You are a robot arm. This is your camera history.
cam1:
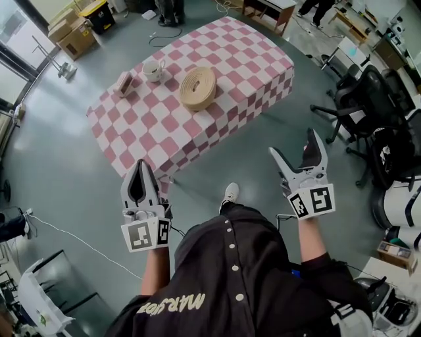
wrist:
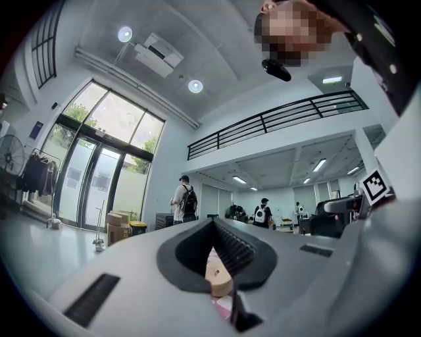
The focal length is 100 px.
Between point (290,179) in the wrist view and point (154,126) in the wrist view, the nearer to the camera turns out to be point (154,126) in the wrist view.
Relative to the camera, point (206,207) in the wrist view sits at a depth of 4.72 meters.
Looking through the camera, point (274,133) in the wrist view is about 2.04 meters away.
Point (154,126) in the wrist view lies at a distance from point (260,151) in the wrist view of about 3.89 meters.
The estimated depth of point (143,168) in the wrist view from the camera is 2.98 meters.
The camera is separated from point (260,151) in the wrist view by 2.17 meters.
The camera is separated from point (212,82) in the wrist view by 3.37 meters.
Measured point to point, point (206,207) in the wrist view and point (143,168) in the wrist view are 3.32 meters apart.
